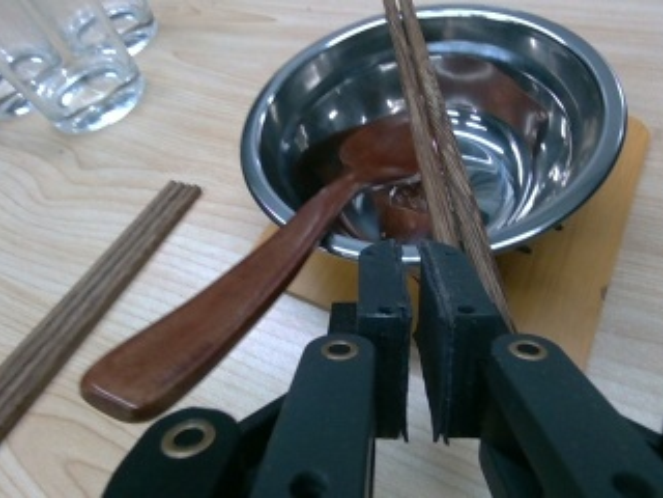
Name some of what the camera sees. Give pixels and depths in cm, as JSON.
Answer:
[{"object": "small wooden coaster", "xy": [595, 270], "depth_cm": 15.9}, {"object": "steel bowl", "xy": [554, 94], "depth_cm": 17.0}, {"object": "brown spoon", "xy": [233, 301], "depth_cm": 10.4}]

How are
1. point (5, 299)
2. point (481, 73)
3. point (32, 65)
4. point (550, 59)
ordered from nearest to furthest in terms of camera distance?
point (550, 59) < point (481, 73) < point (5, 299) < point (32, 65)

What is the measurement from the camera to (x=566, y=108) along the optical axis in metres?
0.163

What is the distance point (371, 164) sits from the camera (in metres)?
0.179

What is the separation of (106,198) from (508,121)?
0.686ft

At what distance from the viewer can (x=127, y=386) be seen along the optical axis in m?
0.081

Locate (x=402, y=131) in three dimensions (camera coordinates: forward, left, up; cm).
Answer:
(19.7, -3.2, 5.2)

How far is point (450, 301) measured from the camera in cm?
7.7

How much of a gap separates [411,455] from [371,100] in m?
0.152

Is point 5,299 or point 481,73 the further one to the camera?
point 5,299

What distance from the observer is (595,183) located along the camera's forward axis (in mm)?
125

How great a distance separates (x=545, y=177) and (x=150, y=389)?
149mm

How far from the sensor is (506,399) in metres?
0.062

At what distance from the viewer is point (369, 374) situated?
65 mm

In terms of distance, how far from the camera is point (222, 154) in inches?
9.87

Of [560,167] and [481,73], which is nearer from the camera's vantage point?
[560,167]

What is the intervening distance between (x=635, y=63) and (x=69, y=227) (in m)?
0.306

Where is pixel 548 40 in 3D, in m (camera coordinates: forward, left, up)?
(0.168, -0.085, 0.081)
